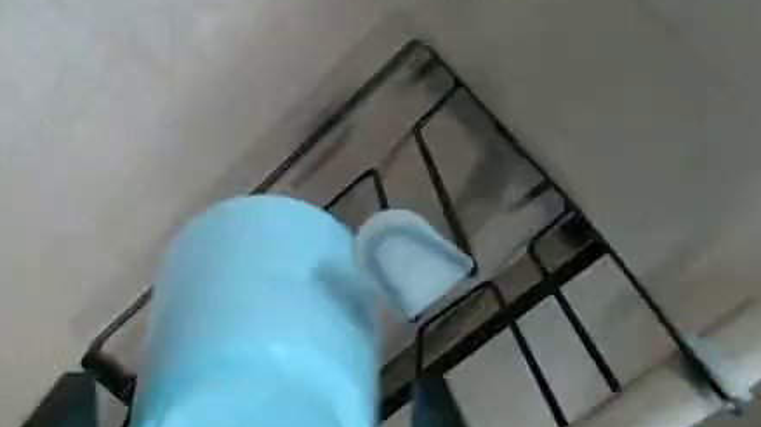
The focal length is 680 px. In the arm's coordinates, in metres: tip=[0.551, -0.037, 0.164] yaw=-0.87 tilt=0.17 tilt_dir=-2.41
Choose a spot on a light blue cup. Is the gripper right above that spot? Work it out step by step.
Light blue cup: pixel (256, 360)
Going straight down, the gripper lands at: (257, 398)
Offset right in the picture ≈ 0.001 m
Offset up in the picture ≈ 0.015 m
Picture right, in the arm's axes = (cos(yaw), sin(yaw)) = (cos(-0.87), sin(-0.87)) = (0.645, -0.764)
Picture up, in the arm's axes = (-sin(yaw), cos(yaw)) = (0.764, 0.645)
Move = offset right × picture right + offset up × picture up = 0.001 × (0.645, -0.764) + 0.015 × (0.764, 0.645) = (0.012, 0.009) m
Goal = tip + move = (0.551, -0.037) + (0.012, 0.009) = (0.563, -0.028) m
Distance to move = √(0.012² + 0.009²) = 0.015 m
Lined up (within 0.02 m)? 0.015 < 0.02, so yes
